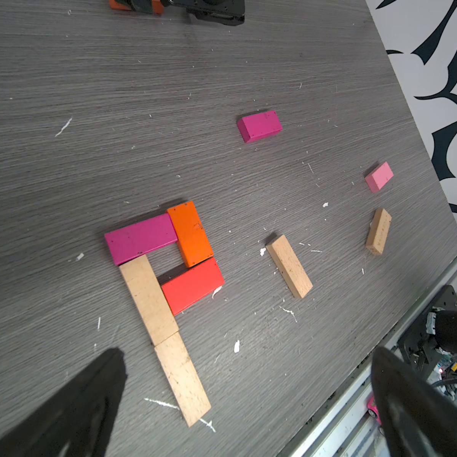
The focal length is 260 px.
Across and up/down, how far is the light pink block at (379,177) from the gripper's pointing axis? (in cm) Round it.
24 right, then 5 down
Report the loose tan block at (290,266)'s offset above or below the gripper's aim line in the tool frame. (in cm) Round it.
10 down
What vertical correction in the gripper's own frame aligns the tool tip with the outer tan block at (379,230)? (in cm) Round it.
12 down
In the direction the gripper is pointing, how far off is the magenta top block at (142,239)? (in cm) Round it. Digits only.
15
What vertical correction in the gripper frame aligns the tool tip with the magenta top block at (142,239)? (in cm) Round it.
4 down
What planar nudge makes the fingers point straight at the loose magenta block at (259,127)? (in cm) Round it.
2 right, then 4 up
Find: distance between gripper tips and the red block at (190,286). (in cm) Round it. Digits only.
17
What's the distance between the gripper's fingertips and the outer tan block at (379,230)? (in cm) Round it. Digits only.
40
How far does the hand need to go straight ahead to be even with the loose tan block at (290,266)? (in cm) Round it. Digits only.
20
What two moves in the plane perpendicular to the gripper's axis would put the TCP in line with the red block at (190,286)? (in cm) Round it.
5 left, then 8 down
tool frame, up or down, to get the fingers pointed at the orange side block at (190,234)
down
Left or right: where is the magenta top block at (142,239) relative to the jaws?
left
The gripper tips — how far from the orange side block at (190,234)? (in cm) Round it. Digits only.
18
